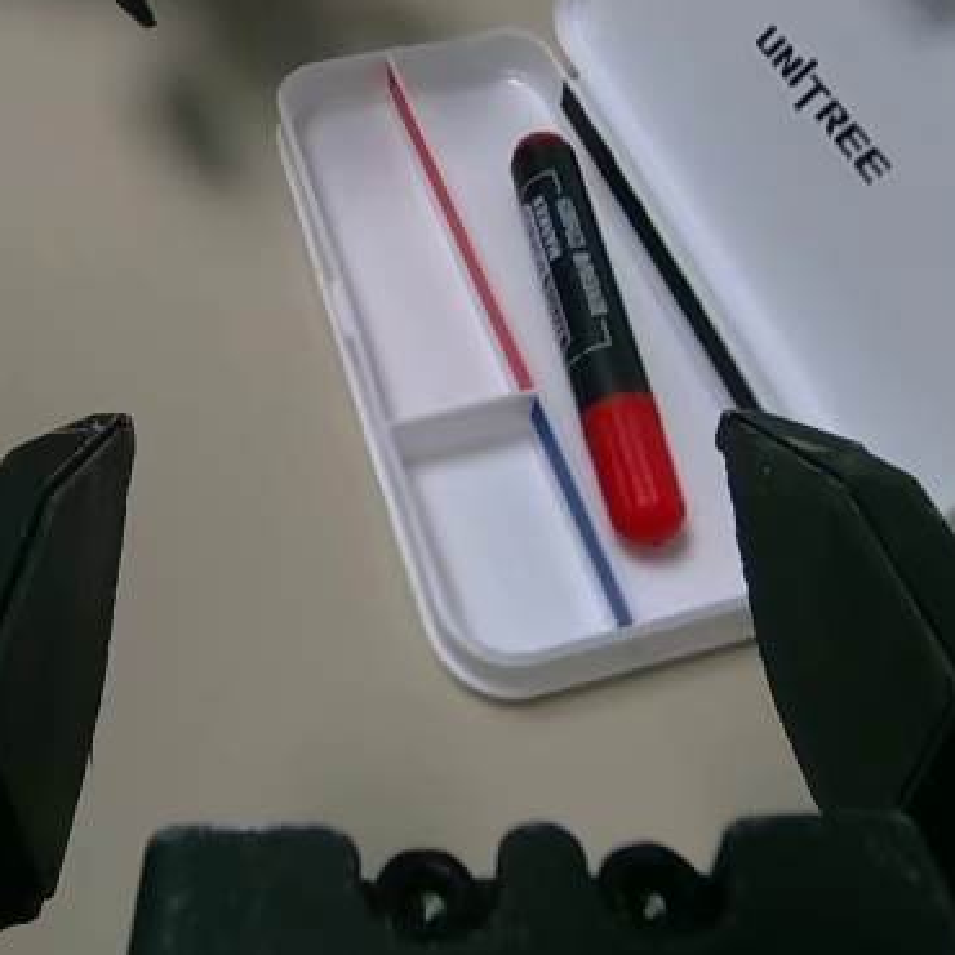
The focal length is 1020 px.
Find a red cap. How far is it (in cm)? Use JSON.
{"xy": [618, 424], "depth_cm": 22.5}
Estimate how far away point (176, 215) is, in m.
0.29
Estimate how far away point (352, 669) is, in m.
0.21
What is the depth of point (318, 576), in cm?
22.2
